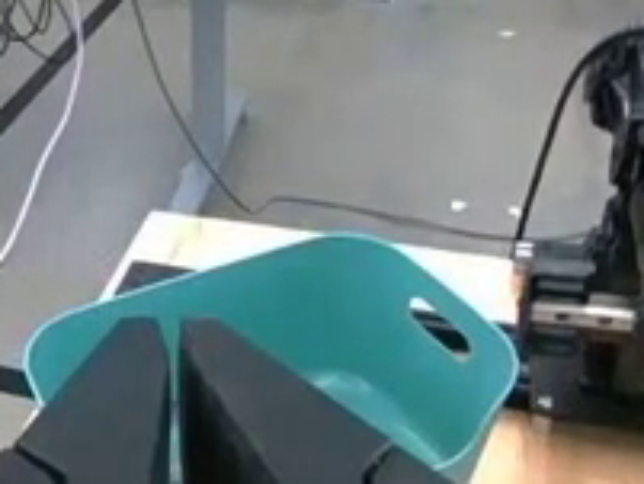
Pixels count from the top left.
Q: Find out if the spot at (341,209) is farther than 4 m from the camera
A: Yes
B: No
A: B
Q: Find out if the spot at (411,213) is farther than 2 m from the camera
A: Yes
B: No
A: A
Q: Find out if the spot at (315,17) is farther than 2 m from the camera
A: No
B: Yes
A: B
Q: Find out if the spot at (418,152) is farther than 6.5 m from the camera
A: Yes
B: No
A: B
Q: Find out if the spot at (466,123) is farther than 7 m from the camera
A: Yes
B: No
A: B
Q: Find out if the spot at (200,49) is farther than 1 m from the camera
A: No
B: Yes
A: B
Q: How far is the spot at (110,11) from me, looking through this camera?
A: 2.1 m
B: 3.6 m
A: B
